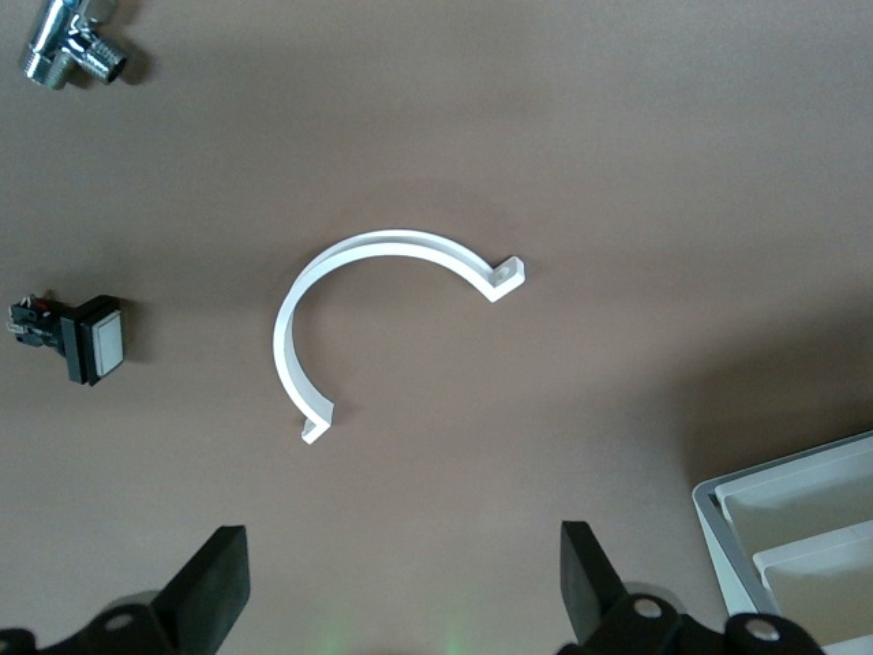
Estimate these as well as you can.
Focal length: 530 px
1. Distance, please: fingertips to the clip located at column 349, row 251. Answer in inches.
7.4 inches
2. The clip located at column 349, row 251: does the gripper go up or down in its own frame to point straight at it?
up
